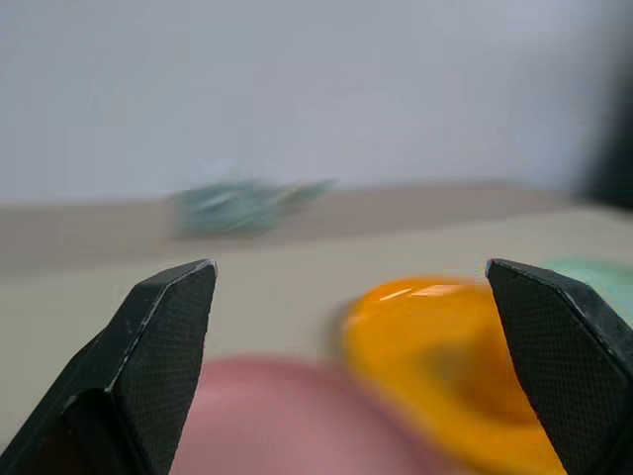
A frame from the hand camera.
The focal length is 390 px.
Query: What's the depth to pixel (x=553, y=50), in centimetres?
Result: 81.3 cm
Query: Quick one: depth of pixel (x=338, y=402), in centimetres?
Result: 22.5 cm
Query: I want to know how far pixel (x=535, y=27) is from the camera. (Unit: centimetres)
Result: 77.4 cm
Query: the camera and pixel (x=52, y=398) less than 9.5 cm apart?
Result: Yep
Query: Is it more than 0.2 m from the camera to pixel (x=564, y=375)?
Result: Nope
